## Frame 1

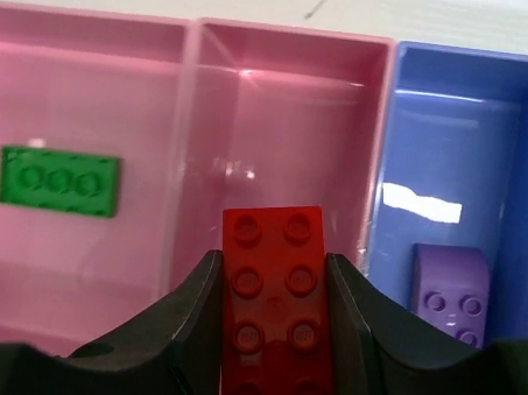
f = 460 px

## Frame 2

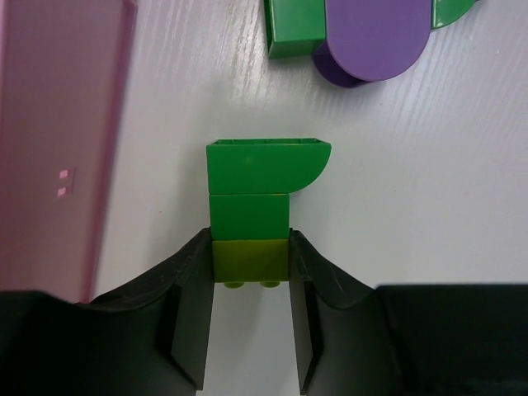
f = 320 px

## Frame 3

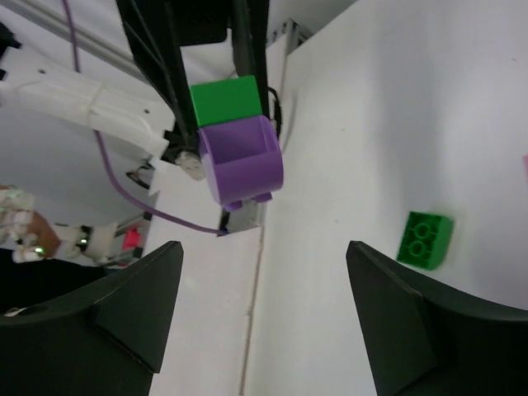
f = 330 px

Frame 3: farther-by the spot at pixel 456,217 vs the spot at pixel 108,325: 19.8 centimetres.
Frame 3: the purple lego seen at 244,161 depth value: 14.3 centimetres.
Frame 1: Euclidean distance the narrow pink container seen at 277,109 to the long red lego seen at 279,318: 13.2 centimetres.
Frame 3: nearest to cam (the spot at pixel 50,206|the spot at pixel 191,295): The spot at pixel 191,295.
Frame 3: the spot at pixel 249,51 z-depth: 16.3 centimetres.
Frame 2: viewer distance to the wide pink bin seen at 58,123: 10.1 centimetres.
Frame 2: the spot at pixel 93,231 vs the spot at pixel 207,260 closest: The spot at pixel 207,260.
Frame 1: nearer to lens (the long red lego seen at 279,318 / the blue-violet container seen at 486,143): The long red lego.
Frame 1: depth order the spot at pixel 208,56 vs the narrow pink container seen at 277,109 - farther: The narrow pink container seen at 277,109.
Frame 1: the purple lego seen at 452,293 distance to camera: 20.9 centimetres.
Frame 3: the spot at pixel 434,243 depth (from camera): 26.8 centimetres.
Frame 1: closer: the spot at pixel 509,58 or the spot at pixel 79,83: The spot at pixel 509,58.
